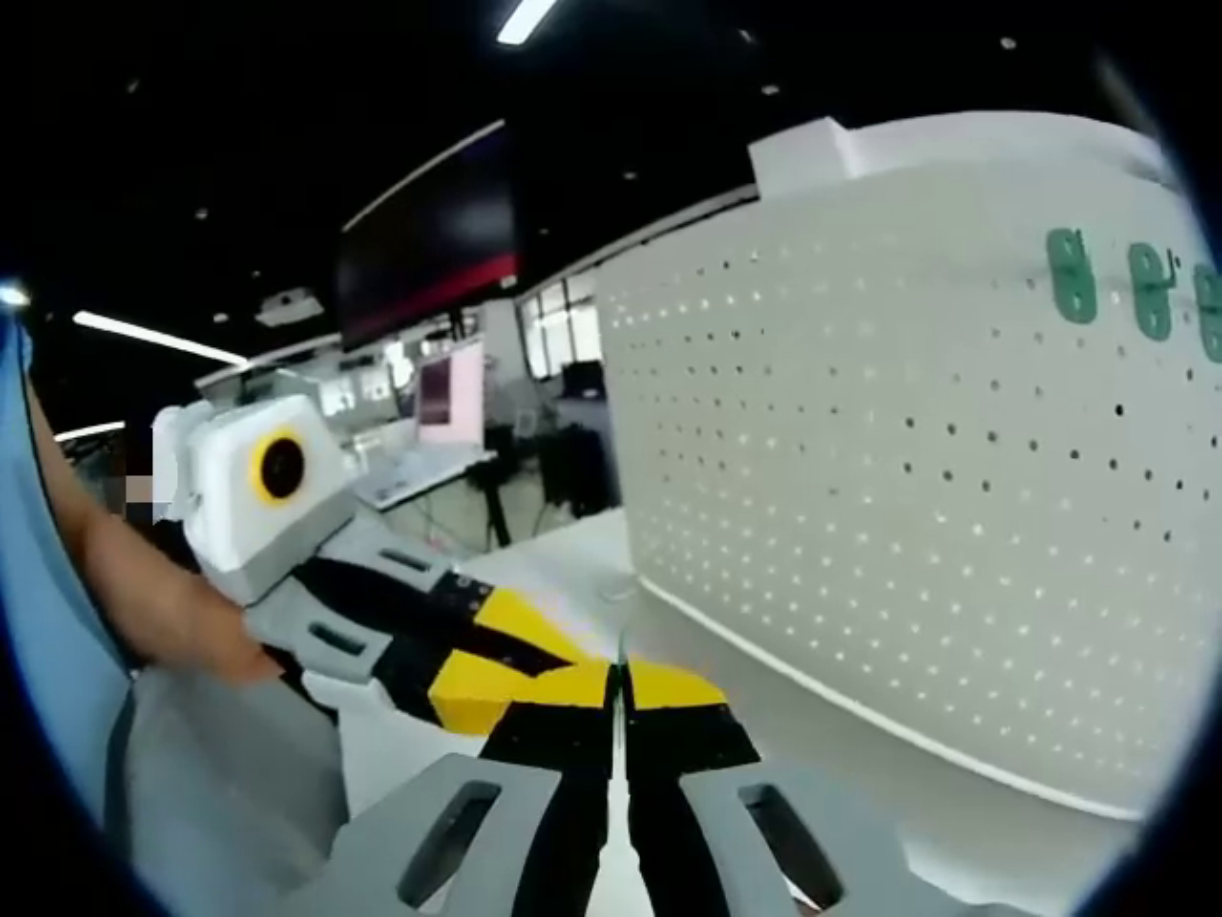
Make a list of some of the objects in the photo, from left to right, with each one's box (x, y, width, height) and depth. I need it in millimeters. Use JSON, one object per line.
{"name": "large black television", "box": [336, 122, 183, 228], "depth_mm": 616}
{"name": "black office chair", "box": [535, 426, 76, 105], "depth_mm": 2780}

